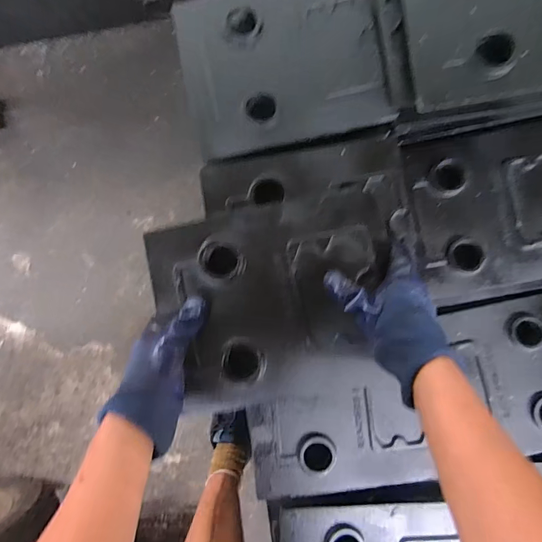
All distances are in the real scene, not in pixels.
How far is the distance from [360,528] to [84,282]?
0.749 m

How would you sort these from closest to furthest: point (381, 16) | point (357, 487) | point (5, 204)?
point (381, 16), point (357, 487), point (5, 204)

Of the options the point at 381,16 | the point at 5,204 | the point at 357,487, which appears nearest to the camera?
the point at 381,16

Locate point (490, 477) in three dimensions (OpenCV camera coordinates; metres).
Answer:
(0.145, 0.136, 0.255)

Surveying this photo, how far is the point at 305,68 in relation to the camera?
0.477m

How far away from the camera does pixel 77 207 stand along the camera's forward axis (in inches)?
36.09

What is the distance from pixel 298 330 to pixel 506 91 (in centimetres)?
34.2

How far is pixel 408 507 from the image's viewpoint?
1.671ft

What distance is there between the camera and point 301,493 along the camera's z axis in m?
0.509

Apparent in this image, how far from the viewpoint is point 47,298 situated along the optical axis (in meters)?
0.920

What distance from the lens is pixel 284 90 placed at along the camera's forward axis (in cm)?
47.4

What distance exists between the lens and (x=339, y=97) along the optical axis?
47.2cm

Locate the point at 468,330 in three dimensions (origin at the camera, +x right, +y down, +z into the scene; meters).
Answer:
(0.281, 0.084, 0.543)

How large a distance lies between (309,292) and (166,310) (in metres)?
0.159

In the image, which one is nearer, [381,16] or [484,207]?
[381,16]

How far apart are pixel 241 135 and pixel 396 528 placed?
1.788 feet

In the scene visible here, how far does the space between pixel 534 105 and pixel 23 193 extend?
1.016 meters

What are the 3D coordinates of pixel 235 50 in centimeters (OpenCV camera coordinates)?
(-4.5, -27.7, 48.0)

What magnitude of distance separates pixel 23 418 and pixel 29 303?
26.4cm

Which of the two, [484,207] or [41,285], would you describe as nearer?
[484,207]

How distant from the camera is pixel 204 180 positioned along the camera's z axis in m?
0.481

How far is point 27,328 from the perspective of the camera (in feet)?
3.037
